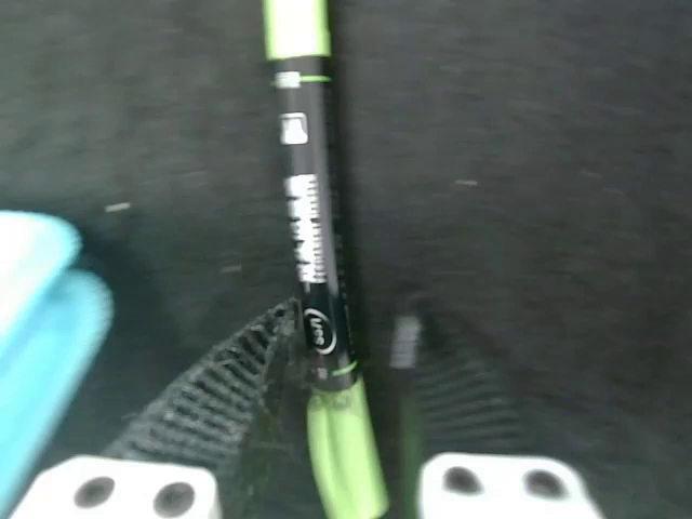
i need the depth for the green-capped pen at 308,216
Use inches.
4.1 inches.
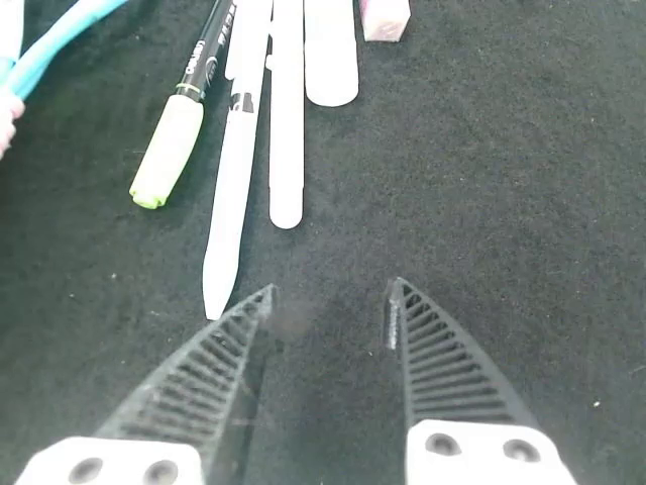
i need the depth for the point at 234,186
Use inches.
6.3 inches.
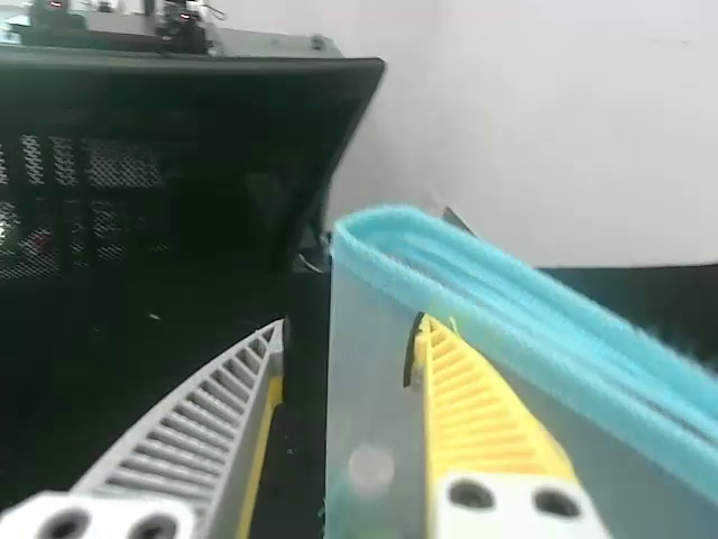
i need the depth for the point at 451,53
Use inches.
53.9 inches.
